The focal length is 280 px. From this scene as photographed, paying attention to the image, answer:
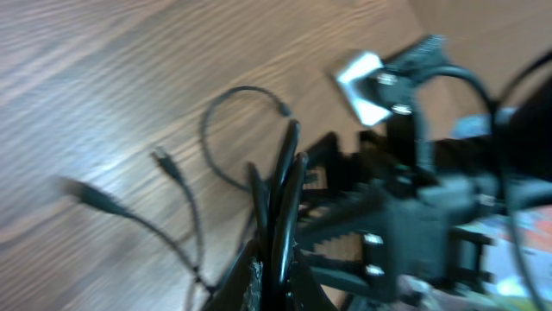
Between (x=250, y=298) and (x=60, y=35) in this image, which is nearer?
(x=250, y=298)

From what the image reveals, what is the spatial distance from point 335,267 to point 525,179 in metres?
0.127

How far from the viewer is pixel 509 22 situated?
64.6cm

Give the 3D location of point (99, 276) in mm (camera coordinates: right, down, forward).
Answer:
(-166, 112, 260)

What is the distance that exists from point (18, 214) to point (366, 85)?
292 millimetres

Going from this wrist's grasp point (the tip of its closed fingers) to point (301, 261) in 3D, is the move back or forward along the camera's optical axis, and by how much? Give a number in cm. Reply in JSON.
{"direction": "back", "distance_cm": 1.8}

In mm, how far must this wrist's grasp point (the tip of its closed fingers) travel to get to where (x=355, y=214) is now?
60

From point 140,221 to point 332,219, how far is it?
0.734 feet

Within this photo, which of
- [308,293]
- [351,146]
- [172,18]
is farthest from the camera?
[351,146]

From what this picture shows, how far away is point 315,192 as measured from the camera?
235 millimetres

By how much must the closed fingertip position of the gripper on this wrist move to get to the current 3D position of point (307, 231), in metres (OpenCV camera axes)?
(0.017, 0.006, 0.053)

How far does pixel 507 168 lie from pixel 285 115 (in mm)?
294

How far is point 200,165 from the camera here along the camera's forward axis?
334 mm

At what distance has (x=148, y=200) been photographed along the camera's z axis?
0.967 ft

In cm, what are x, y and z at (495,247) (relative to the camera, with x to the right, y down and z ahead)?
(29.1, 12.2, 36.9)

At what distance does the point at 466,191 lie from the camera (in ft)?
0.535

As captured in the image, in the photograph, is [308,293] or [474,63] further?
[474,63]

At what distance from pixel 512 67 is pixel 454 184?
76.5cm

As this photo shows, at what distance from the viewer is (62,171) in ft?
0.835

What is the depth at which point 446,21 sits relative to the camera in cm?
71.3

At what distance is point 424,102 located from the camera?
0.700m

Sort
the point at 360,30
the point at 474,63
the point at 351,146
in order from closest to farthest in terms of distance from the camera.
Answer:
the point at 351,146 < the point at 360,30 < the point at 474,63

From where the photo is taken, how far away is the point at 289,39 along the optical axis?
451mm

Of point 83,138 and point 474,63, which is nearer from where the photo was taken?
point 83,138

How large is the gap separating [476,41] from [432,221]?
77.7 cm

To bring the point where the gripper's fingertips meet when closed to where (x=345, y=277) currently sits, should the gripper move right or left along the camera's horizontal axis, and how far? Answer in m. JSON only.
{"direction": "right", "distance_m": 0.039}

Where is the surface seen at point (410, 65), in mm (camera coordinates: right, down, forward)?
(70, -47, 146)
